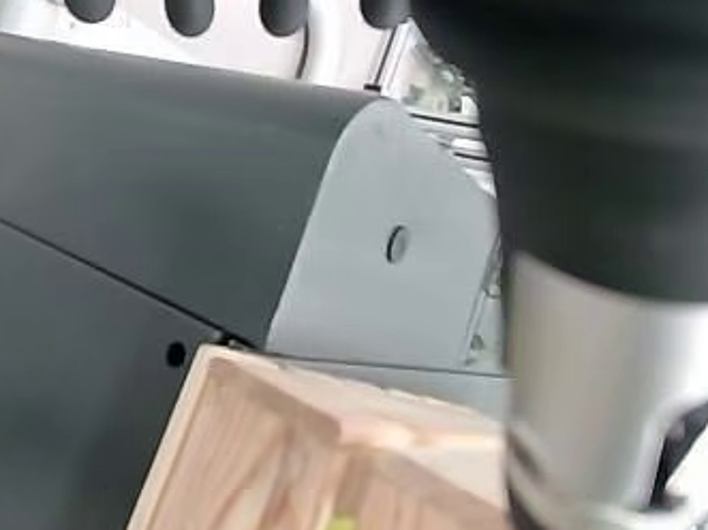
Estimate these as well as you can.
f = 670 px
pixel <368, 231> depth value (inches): 13
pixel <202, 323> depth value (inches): 11
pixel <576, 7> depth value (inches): 2
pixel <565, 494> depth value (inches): 3
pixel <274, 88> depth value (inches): 13
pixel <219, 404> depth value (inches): 9
